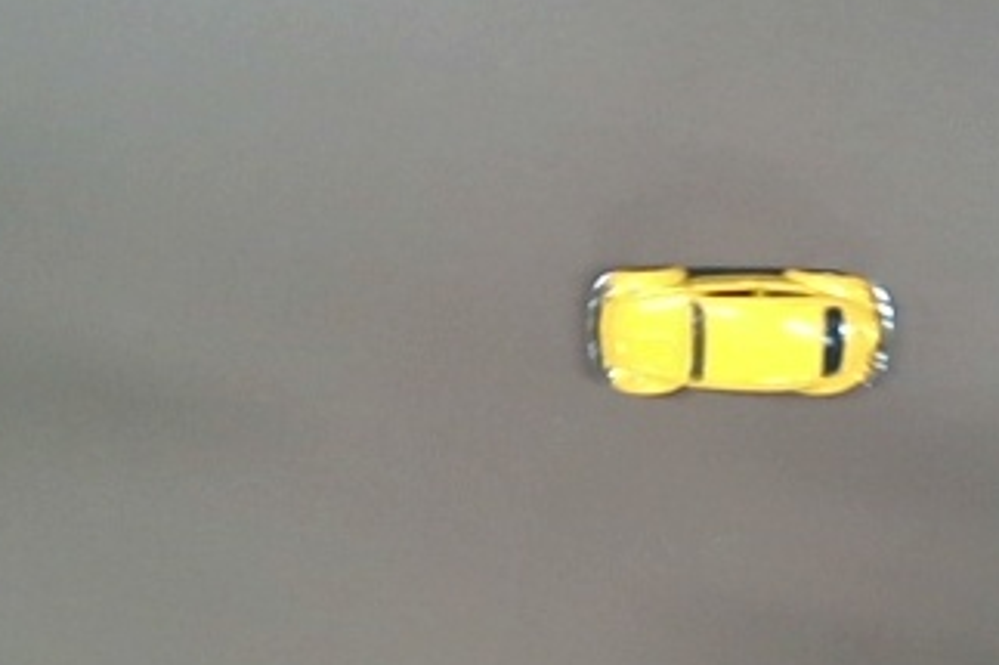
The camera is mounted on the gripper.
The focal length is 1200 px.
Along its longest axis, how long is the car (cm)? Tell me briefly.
The longest measurement of the car is around 11.4 cm.
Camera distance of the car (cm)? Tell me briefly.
Seen from the camera, the car lies at a depth of 43.3 cm.
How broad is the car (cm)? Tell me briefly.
A gripper closing on the car needs an opening of about 4.5 cm.
